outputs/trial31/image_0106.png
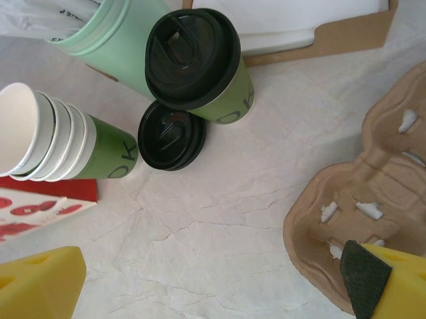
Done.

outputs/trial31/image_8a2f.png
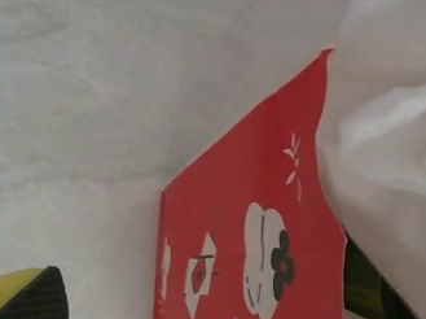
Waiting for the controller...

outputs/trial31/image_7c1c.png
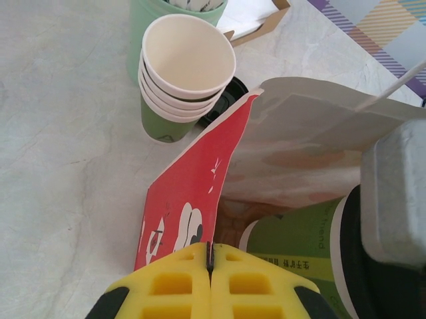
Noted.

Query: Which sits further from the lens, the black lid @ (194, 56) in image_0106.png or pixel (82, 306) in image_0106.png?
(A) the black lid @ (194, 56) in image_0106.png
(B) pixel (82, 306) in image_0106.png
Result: (B) pixel (82, 306) in image_0106.png
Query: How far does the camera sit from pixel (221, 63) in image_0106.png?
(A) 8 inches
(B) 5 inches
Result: (A) 8 inches
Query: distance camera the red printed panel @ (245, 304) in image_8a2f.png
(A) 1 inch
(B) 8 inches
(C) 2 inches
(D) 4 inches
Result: (B) 8 inches
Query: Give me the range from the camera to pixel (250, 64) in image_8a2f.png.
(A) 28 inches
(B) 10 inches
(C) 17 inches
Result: (C) 17 inches
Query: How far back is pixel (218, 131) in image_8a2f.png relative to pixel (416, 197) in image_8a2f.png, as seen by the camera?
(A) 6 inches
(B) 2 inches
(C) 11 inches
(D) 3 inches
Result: (C) 11 inches
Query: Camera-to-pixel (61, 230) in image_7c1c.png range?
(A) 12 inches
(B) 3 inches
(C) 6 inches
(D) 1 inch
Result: (A) 12 inches
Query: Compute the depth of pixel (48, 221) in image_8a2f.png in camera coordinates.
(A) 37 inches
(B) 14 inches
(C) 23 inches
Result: (B) 14 inches
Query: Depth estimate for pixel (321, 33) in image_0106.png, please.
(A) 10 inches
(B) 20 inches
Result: (A) 10 inches
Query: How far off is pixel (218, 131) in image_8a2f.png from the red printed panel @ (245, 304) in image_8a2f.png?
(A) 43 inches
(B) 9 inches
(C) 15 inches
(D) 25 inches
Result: (B) 9 inches
